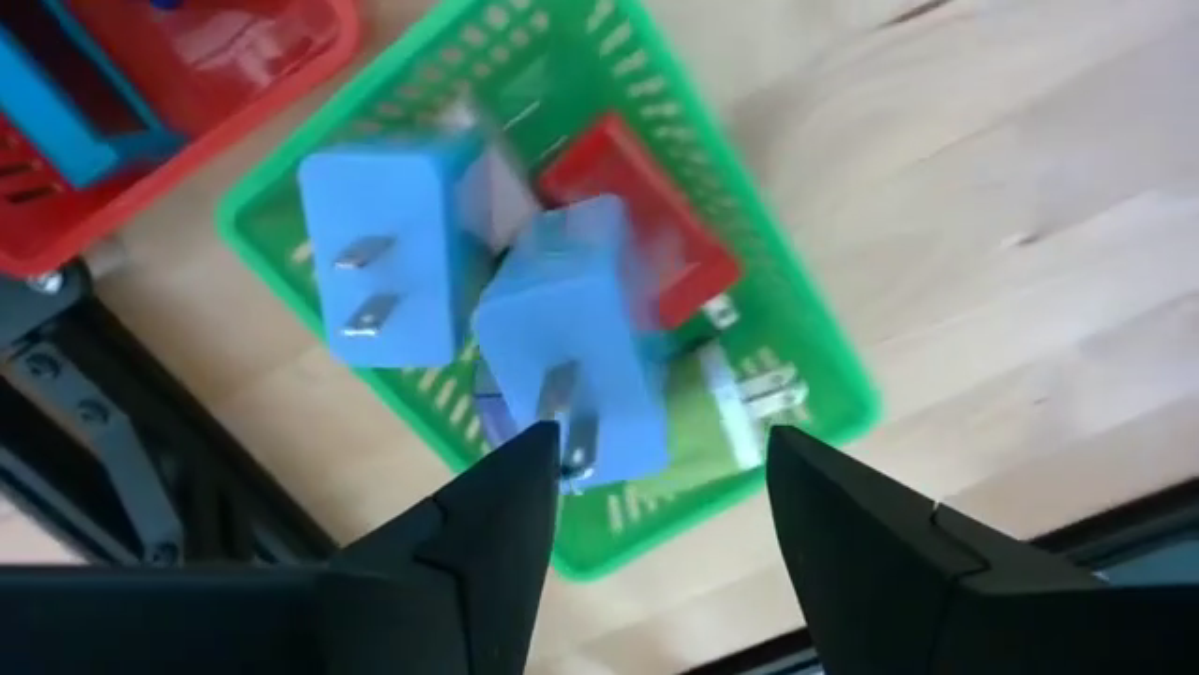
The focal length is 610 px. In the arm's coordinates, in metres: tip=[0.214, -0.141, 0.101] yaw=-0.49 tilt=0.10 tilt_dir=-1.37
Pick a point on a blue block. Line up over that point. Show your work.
Blue block: pixel (570, 338)
Going straight down, the gripper lands at: (645, 389)
Offset right in the image ≈ -0.016 m
Offset up in the image ≈ 0.012 m
Image right, in the arm's axes = (cos(yaw), sin(yaw)) = (cos(-0.49), sin(-0.49)) = (0.882, -0.471)
Image up, in the arm's axes = (-sin(yaw), cos(yaw)) = (0.471, 0.882)
Move = offset right * image right + offset up * image up = -0.016 * (0.882, -0.471) + 0.012 * (0.471, 0.882) = (-0.008, 0.018) m
Target = tip + move = (0.214, -0.141) + (-0.008, 0.018) = (0.206, -0.123) m
Distance to move = sqrt((-0.008)^2 + 0.018^2) = 0.01970 m
Lined up before moving (within 0.02 m)? 0.01970 < 0.02, so yes
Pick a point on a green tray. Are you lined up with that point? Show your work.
Green tray: pixel (806, 321)
Going straight down, the gripper lands at: (645, 389)
Offset right in the image ≈ 0.049 m
Offset up in the image ≈ -0.001 m
Image right, in the arm's axes = (cos(yaw), sin(yaw)) = (cos(-0.49), sin(-0.49)) = (0.882, -0.471)
Image up, in the arm's axes = (-sin(yaw), cos(yaw)) = (0.471, 0.882)
Move = offset right * image right + offset up * image up = 0.049 * (0.882, -0.471) + (-0.001) * (0.471, 0.882) = (0.043, -0.024) m
Target = tip + move = (0.214, -0.141) + (0.043, -0.024) = (0.257, -0.165) m
Distance to move = sqrt(0.043^2 + (-0.024)^2) = 0.049 m
Lined up (within 0.02 m)? 0.049 >= 0.02, so no
